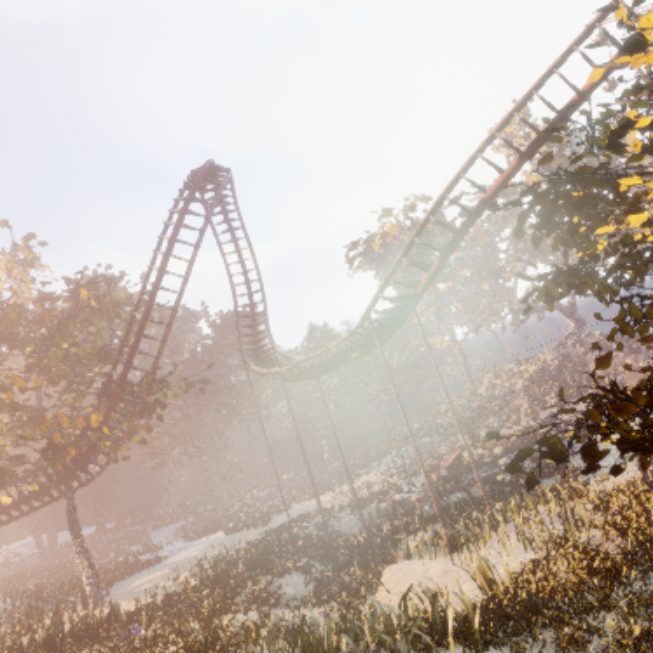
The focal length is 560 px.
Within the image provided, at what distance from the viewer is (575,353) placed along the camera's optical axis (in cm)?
6229

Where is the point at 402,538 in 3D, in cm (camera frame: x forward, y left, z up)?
(2796, -381, -957)

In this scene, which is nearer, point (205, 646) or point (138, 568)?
point (205, 646)

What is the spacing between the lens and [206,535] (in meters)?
53.9

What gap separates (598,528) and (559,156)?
197 feet

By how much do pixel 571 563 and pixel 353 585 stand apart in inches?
447

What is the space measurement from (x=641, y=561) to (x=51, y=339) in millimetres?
32973

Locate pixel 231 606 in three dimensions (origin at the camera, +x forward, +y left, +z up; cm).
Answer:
(2315, 326, -997)

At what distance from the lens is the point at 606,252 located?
6409 mm

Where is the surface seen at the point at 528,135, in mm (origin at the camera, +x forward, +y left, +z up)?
(71937, -28286, 26842)

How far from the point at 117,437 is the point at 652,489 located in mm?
28298

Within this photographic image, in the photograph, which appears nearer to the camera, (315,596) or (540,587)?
(540,587)

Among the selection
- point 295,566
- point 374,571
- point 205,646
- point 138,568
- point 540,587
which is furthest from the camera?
point 138,568

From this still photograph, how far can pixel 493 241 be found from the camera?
64.1 m

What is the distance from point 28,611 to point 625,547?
31556 mm

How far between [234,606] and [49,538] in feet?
234

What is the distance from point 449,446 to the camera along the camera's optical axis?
5618 cm

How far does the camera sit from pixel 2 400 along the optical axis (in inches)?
1228

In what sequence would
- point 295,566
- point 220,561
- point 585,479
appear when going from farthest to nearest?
point 220,561, point 295,566, point 585,479

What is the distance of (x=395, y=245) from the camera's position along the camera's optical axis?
2416 inches

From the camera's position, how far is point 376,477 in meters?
48.6

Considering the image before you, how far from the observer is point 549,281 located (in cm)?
591

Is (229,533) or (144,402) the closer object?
(144,402)
